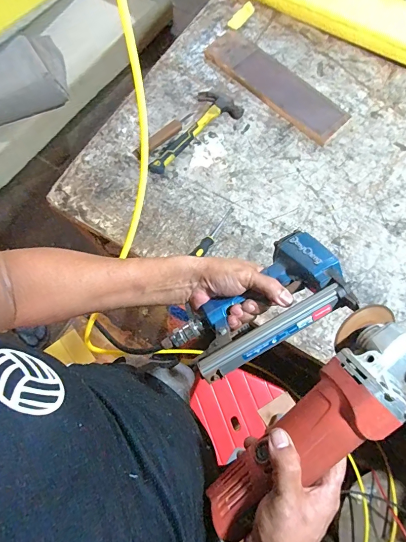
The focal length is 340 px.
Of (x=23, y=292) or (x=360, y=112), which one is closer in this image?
(x=23, y=292)

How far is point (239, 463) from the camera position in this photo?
334 mm

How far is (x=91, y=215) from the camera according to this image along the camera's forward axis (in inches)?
31.53

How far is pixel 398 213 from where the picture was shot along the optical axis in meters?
0.79

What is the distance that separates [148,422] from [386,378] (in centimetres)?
22.6

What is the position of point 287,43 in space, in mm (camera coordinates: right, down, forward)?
(237, -635, 965)

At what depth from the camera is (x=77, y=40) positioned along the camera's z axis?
1.70 metres

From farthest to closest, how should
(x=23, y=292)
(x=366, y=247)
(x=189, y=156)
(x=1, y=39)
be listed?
(x=1, y=39)
(x=189, y=156)
(x=366, y=247)
(x=23, y=292)

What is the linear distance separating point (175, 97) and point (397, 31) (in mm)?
632

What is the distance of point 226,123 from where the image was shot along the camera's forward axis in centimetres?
87.6

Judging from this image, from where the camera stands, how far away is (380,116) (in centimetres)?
88.4

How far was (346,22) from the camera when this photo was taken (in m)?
0.96

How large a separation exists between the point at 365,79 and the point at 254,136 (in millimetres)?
361

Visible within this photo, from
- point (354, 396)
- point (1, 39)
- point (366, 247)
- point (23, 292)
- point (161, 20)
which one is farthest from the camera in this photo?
point (161, 20)

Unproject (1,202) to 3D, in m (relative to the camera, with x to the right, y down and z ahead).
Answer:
(-0.908, -0.305, 1.574)

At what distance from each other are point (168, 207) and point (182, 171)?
0.329 ft

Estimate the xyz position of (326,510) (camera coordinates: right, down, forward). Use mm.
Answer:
(112, 218, 296)

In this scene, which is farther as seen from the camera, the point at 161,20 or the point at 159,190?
the point at 161,20

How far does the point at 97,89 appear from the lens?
5.760ft

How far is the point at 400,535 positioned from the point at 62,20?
245.0 cm

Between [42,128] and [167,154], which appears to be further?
[42,128]

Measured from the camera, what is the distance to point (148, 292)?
1.378 feet

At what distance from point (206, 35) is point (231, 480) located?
1.07 metres
